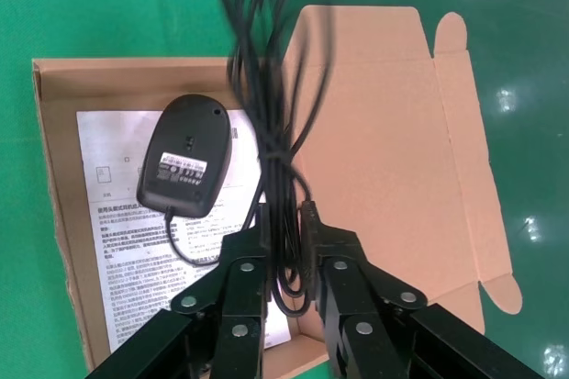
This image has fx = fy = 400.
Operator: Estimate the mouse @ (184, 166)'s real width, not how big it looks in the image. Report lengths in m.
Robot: Approx. 0.060 m.
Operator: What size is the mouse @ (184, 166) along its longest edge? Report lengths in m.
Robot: Approx. 0.094 m.
